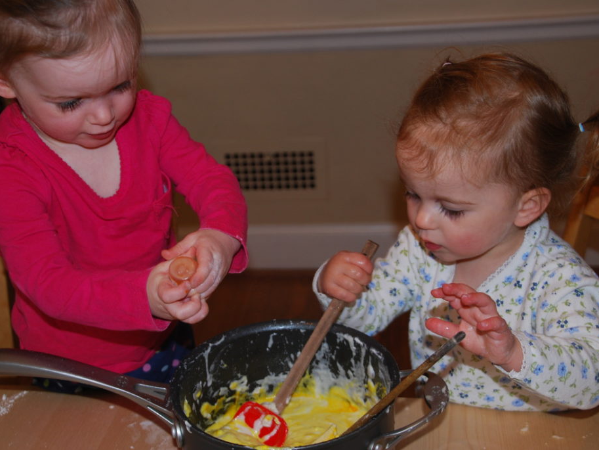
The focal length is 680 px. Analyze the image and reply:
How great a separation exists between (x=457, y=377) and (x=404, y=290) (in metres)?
0.17

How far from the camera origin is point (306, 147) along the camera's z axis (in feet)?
8.11

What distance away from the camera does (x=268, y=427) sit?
88 centimetres

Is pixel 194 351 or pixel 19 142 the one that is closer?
pixel 194 351

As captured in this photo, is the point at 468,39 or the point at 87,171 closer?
the point at 87,171

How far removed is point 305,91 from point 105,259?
1431 mm

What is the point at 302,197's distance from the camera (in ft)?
8.46

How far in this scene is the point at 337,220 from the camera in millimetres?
2613

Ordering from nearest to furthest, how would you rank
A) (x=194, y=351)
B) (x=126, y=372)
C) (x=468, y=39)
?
(x=194, y=351)
(x=126, y=372)
(x=468, y=39)

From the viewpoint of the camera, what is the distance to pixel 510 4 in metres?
2.21

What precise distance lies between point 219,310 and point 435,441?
1.66 metres

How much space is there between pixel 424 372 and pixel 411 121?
400 millimetres

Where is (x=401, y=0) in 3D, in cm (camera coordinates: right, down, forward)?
(34, -74, 224)

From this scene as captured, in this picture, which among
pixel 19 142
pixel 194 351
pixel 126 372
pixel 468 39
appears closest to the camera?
pixel 194 351

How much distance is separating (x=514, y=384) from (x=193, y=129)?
1.68 m

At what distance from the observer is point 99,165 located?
42.7 inches

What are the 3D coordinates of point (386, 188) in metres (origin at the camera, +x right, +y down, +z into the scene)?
(0.32, -0.14, 2.51)

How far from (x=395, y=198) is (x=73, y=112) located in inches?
69.2

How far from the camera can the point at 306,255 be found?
8.79ft

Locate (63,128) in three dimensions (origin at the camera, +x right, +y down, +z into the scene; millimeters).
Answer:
(-324, -133, 928)

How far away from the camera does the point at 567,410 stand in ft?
3.08

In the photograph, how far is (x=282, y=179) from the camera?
2.55 m
